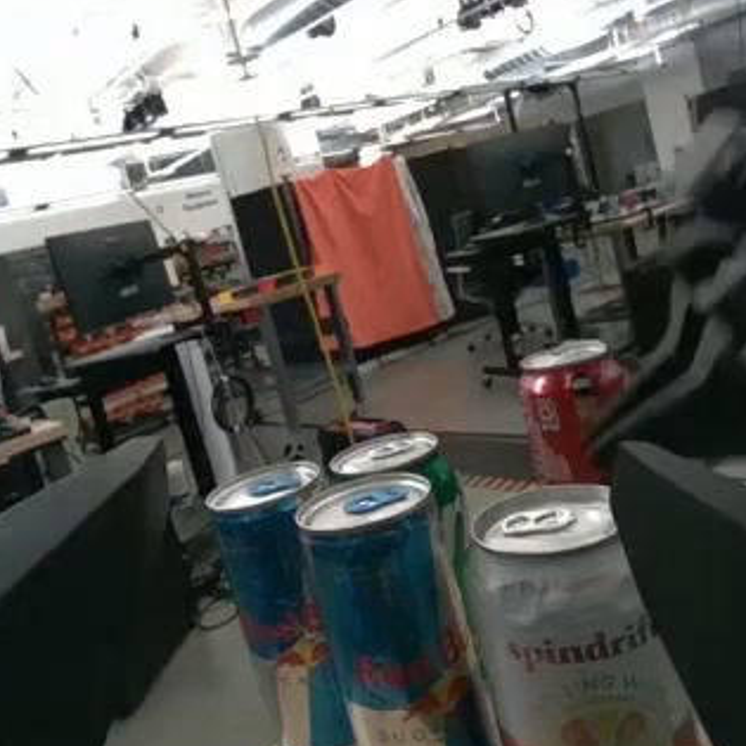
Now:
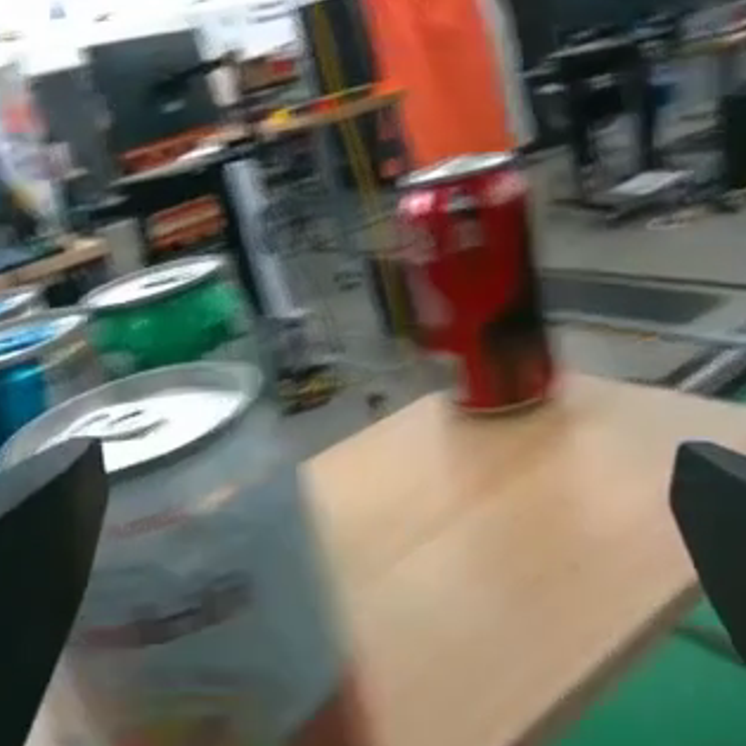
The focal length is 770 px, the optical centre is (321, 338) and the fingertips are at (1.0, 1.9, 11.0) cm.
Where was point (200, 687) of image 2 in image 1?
[624, 692]
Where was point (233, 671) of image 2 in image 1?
[645, 682]
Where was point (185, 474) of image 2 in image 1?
[606, 555]
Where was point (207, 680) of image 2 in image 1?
[629, 687]
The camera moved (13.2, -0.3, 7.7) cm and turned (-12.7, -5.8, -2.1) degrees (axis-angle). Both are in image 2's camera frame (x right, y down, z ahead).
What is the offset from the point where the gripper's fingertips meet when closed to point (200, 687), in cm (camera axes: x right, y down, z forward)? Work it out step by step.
Match in image 1: (624, 692)
Lens distortion: small
Without the rotation = (624, 692) rotated by (12.7, 5.8, 2.1) degrees = (681, 524)
Parallax in x = 681 - 200 = 481 px
Pixels from centre = 681 - 321 = 360 px
Depth = (focal length * move right - pixels from centre * move ahead) / parallax = (770 * 13.2 - 360 * 7.7) / 481 = (10164 - 2772) / 481 = 7392 / 481 = 15.4 cm
Right of the camera = (x - centre x) * depth / focal length = (200 - 321) * 15.4 / 770 = -2.4 cm
Down from the camera = (y - centre y) * depth / focal length = (687 - 338) * 15.4 / 770 = 7.0 cm
Offset = (right, down, depth) - fingertips = (-2.4, 7.0, 15.4) - (1.0, 1.9, 11.0) = (-3.4, 5.1, 4.4) cm
Between the fingers? no
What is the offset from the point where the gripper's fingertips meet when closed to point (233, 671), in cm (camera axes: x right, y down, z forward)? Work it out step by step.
Match in image 1: (645, 682)
Lens distortion: small
Without the rotation = (645, 682) rotated by (12.7, 5.8, 2.1) degrees = (704, 516)
Parallax in x = 704 - 233 = 471 px
Pixels from centre = 704 - 321 = 383 px
Depth = (focal length * move right - pixels from centre * move ahead) / parallax = (770 * 13.2 - 383 * 7.7) / 471 = (10164 - 2949.1) / 471 = 7214.9 / 471 = 15.3 cm
Right of the camera = (x - centre x) * depth / focal length = (233 - 321) * 15.3 / 770 = -1.7 cm
Down from the camera = (y - centre y) * depth / focal length = (671 - 338) * 15.3 / 770 = 6.6 cm
Offset = (right, down, depth) - fingertips = (-1.7, 6.6, 15.3) - (1.0, 1.9, 11.0) = (-2.7, 4.7, 4.3) cm
Between the fingers? no
